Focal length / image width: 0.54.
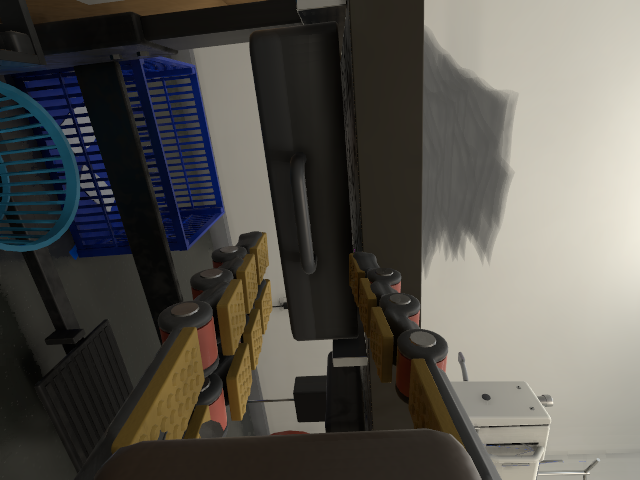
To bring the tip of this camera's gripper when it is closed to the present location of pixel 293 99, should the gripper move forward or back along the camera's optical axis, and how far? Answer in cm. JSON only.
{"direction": "forward", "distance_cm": 7.5}

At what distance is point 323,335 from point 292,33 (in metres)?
0.23

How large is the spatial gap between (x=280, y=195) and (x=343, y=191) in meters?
0.05

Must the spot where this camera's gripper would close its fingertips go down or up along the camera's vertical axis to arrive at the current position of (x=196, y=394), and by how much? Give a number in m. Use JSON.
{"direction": "down", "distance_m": 0.018}

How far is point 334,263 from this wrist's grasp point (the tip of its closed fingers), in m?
0.12

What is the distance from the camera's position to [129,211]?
25.22 inches

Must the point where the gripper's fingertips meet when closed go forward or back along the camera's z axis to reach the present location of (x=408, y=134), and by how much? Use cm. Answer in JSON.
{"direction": "forward", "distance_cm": 4.4}

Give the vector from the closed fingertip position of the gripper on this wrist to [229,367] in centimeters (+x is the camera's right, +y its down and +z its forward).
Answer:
(-2.7, 2.2, -4.4)

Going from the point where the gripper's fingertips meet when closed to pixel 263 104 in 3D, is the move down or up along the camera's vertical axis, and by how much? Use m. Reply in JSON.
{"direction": "up", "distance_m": 0.116}

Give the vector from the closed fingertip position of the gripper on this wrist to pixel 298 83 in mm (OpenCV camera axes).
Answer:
(-9, -128, 71)

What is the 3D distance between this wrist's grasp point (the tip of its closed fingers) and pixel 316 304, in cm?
13.8

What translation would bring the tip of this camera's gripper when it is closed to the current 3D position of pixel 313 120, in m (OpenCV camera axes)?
(0.000, -0.106, 0.079)

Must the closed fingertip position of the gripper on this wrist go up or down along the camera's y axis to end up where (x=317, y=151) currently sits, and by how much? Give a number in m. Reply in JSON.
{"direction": "up", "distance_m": 0.086}

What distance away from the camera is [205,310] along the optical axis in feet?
0.33

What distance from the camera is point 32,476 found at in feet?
2.49

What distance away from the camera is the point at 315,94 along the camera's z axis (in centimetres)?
24.0

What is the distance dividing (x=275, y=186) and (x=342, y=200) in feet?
0.17

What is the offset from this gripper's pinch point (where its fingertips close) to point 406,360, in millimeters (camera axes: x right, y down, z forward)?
(30, 13, -64)

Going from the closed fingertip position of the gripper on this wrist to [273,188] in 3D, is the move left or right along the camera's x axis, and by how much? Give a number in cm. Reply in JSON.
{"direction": "left", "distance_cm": 3.0}

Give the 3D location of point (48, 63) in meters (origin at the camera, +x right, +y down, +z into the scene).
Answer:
(-0.397, -0.258, 0.516)
